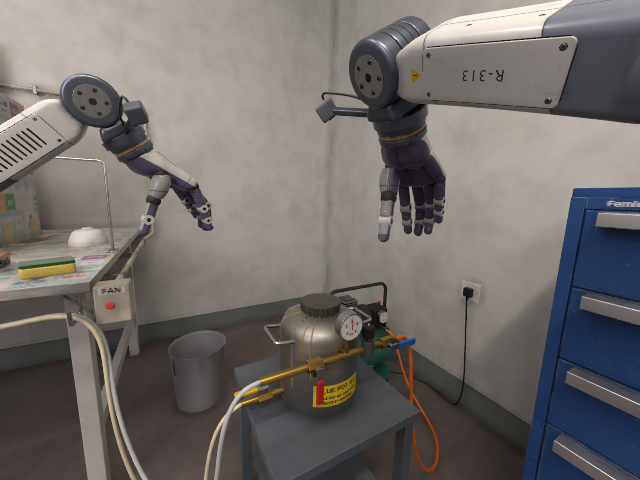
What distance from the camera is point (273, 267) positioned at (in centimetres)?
202.9

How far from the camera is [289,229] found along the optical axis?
6.712ft

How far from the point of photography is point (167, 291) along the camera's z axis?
169.9 centimetres

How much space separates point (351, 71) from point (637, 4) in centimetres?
21.5

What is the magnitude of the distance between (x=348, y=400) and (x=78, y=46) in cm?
201.2

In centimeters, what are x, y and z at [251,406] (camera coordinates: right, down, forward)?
(-17.1, 41.7, 65.8)

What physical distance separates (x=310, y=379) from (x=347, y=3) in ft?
7.55

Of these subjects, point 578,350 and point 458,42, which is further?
point 578,350

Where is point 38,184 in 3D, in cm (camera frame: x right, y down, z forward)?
(-143.4, -28.3, 133.9)

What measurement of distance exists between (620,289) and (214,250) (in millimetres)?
1831

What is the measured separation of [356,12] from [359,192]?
3.856 ft

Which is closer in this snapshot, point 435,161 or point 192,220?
point 435,161

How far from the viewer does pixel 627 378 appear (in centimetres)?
44.4

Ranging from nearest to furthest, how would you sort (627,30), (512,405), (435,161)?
(627,30) < (435,161) < (512,405)

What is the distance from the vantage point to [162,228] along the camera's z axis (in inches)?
64.26

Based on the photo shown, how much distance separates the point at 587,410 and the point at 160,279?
191.8 centimetres

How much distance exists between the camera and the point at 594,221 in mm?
469

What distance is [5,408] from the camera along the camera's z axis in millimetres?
1143

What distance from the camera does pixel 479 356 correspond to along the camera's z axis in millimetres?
1139

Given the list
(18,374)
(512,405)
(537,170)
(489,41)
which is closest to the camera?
(489,41)

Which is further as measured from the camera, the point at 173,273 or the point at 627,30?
the point at 173,273

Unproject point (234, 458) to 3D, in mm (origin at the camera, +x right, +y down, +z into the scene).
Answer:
(-310, 791, 952)

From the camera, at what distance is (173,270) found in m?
1.70
